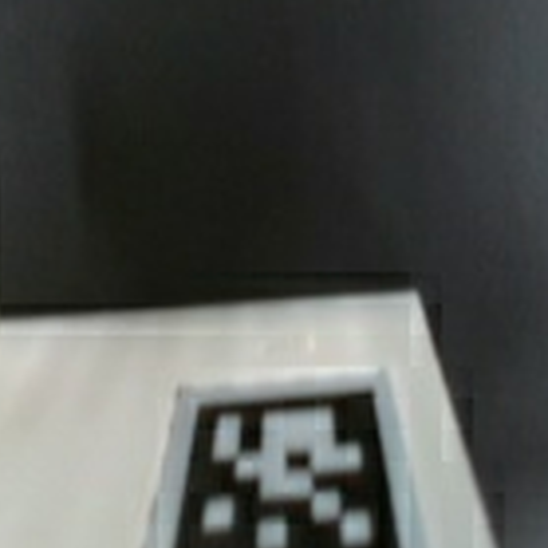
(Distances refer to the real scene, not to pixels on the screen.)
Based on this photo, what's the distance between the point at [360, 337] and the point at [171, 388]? Approximately 24 mm
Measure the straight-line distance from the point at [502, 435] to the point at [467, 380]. Approximately 8 mm
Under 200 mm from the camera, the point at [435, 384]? Yes
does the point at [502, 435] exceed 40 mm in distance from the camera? Yes
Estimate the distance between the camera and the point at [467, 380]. Approximately 86 mm
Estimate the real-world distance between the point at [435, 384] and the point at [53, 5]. Approximately 53 mm
